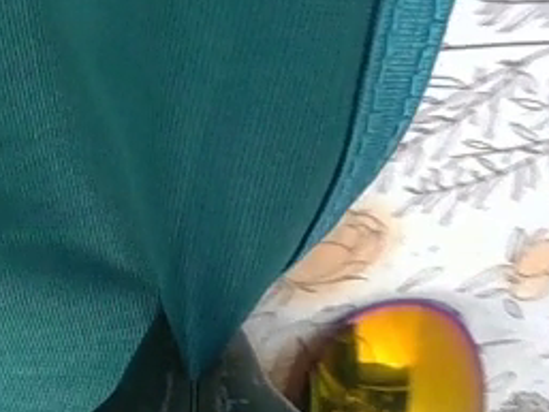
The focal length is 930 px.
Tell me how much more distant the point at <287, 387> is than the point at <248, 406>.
3.3 inches

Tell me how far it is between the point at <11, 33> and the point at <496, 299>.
4.4 inches

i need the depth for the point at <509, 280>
7.2 inches

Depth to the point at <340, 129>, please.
5.6 inches

